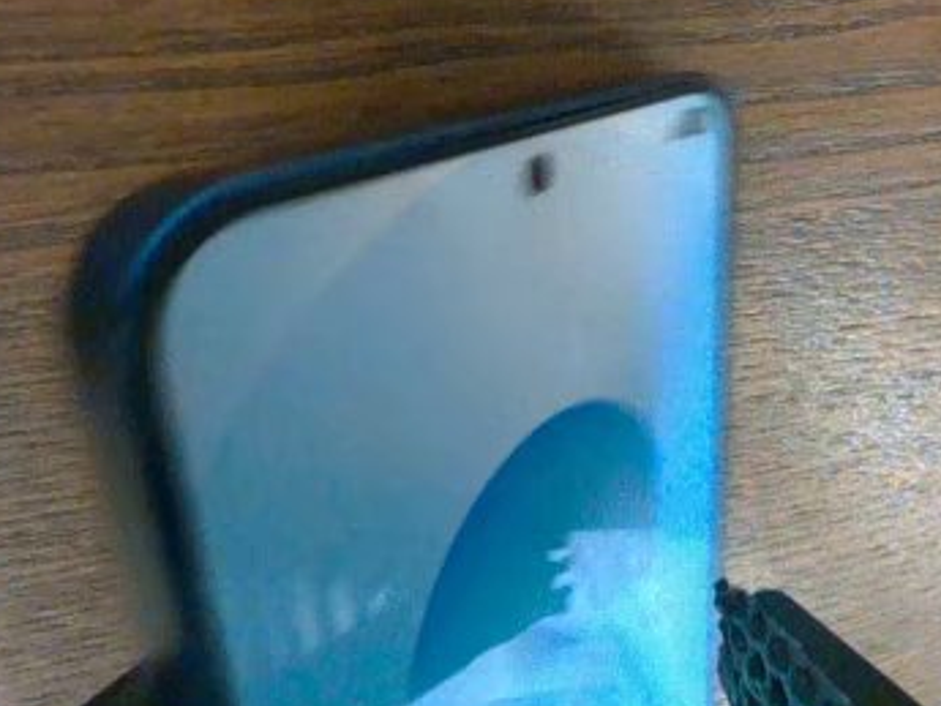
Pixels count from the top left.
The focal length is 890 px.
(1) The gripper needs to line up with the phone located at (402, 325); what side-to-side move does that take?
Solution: Left 0.4 in
